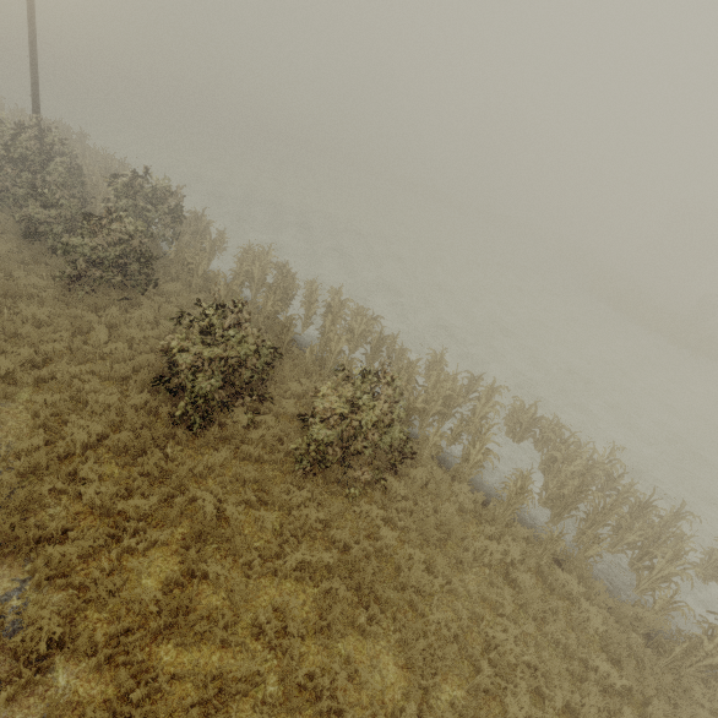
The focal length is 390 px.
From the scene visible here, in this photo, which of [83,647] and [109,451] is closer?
[83,647]

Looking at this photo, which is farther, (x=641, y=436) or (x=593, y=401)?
(x=593, y=401)

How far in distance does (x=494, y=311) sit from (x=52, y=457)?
2427cm

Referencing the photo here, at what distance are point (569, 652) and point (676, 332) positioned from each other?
3438 cm

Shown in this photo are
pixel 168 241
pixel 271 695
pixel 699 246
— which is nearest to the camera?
pixel 271 695

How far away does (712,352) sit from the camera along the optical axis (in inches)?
1224

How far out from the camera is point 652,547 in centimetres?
986

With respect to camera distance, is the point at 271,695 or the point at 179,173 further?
the point at 179,173

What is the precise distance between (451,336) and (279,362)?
1040 cm

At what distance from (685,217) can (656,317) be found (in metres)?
28.3

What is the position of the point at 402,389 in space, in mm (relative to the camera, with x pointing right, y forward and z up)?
(1388, 12684, -966)

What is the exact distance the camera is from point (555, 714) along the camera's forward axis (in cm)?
682

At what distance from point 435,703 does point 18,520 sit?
744 cm

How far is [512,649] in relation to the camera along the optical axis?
7.51 meters

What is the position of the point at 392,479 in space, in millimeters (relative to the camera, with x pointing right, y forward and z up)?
(784, 9283, -2846)

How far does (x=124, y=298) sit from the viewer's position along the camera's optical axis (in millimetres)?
12395

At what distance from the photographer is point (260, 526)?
304 inches

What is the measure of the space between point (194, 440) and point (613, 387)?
69.4ft

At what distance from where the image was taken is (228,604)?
6.62 m

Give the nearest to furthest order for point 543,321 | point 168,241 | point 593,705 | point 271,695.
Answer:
1. point 271,695
2. point 593,705
3. point 168,241
4. point 543,321
